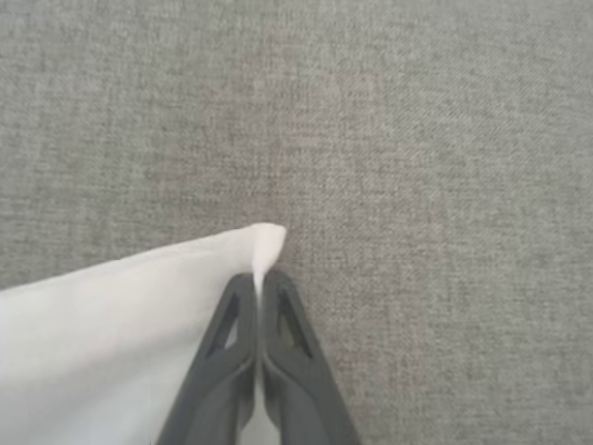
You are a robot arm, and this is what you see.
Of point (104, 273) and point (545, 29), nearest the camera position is point (104, 273).
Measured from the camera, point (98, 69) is 10.8 cm away.
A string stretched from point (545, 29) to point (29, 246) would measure 13.9 cm.
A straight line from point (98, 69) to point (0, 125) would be 2.4 cm long.
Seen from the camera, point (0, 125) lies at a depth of 9.9 cm.
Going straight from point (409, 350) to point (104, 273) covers 6.4 cm.
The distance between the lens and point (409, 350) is 9.7 cm.
